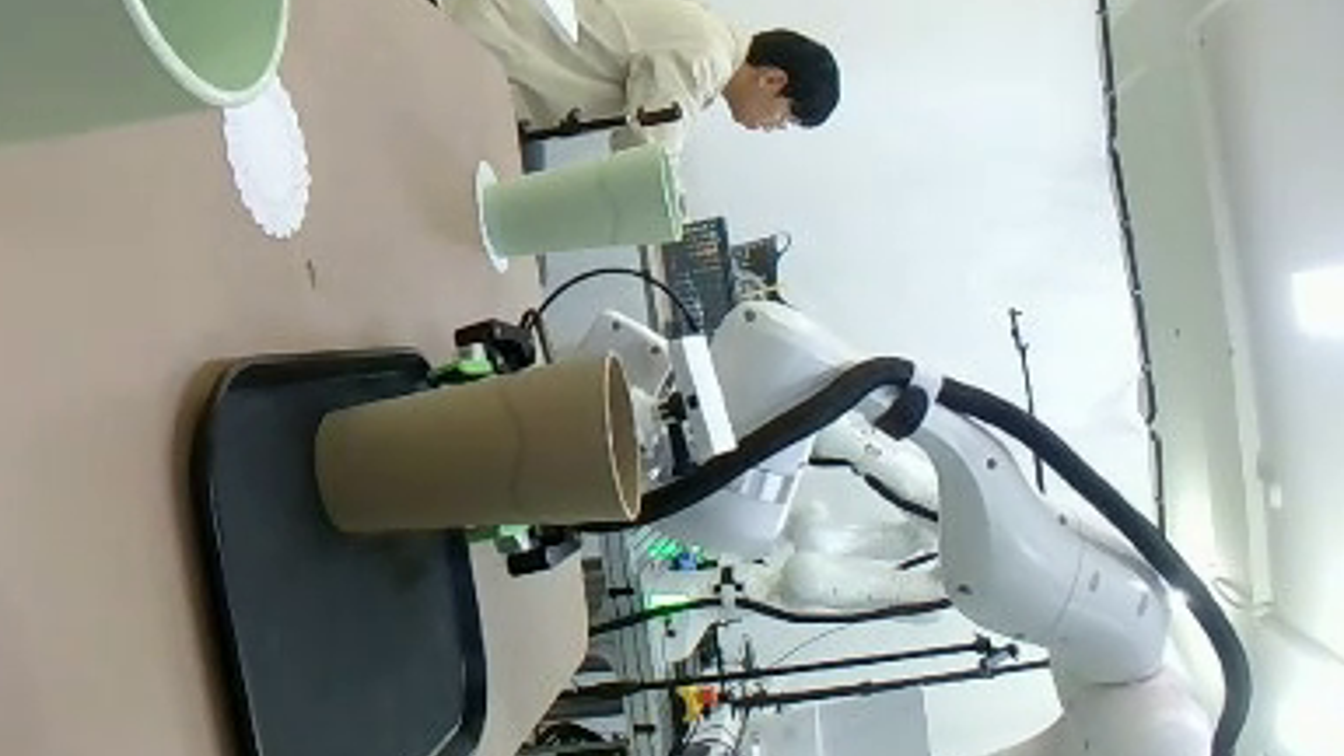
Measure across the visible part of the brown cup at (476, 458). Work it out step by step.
Real span ~ 7.2 cm
Endpoints: (464, 381), (487, 527)
Apparent span = sqrt((487 - 464)**2 + (527 - 381)**2) = 148 px
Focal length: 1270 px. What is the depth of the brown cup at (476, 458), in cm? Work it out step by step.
Distance = focal length * real span / apparent span = 1270 * 7.2 / 148 = 61.8 cm
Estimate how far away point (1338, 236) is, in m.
2.995
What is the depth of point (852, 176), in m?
3.542
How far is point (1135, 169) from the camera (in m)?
3.920
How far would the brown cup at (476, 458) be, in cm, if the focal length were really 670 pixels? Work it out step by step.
Distance = focal length * real span / apparent span = 670 * 7.2 / 148 = 32.6 cm
